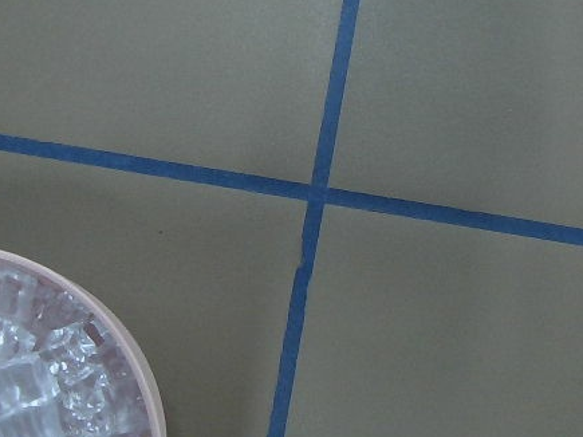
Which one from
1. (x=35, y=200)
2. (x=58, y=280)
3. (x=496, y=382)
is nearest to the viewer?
(x=58, y=280)

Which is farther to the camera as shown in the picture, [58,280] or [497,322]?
[497,322]

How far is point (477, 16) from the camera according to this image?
1.232 feet

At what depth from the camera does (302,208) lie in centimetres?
37.3

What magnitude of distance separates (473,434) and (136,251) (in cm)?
22.7

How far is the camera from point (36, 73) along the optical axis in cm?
38.9

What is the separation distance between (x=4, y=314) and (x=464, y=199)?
0.26m

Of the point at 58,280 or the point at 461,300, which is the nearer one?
the point at 58,280

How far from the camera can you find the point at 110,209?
1.246 ft

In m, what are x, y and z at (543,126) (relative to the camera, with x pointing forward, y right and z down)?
(0.368, 0.152, -0.055)

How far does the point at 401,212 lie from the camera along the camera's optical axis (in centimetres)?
37.0

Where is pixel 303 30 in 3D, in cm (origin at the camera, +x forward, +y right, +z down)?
(38.1, 0.7, -11.6)

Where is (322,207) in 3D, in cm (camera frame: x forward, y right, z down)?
(37.3, 1.9, -0.7)

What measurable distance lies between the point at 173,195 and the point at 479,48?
0.676 feet

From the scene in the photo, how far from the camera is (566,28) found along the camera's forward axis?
0.37 meters

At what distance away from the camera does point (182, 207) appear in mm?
377

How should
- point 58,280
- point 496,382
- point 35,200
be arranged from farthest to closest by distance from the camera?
point 35,200 → point 496,382 → point 58,280

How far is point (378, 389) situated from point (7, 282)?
0.21 meters

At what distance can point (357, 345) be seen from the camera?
14.39 inches

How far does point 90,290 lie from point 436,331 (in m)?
0.21

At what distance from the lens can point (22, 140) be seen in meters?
0.39

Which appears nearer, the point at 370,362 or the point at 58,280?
the point at 58,280

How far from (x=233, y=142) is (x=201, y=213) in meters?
0.05
